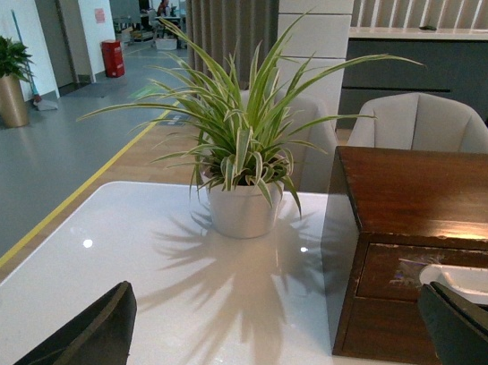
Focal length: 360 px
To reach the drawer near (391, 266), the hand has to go right.
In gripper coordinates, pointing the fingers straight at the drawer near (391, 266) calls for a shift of 156 mm right and 168 mm down.
